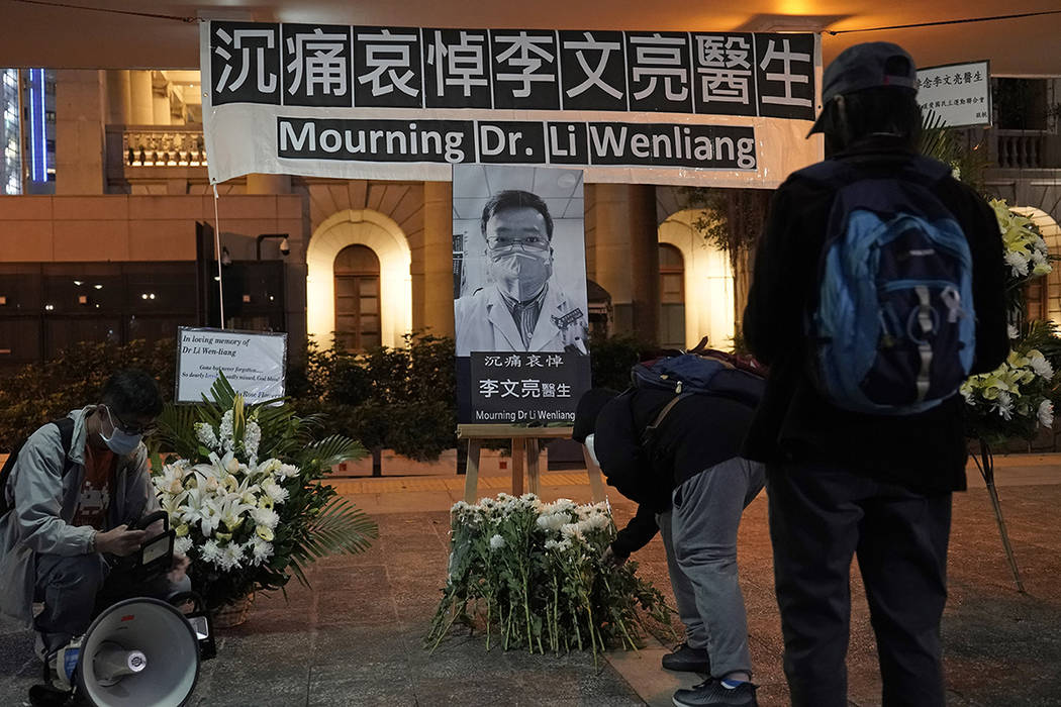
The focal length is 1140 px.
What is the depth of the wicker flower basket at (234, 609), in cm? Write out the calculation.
Edges: (212, 620), (254, 599)
Physical size ≈ 22.3 cm
Apparent size = sqrt((254 - 212)^2 + (620 - 599)^2) = 47 px
Distance from the camera = focal length * physical size / apparent size = 1140 * 22.3 / 47 = 540.9 cm
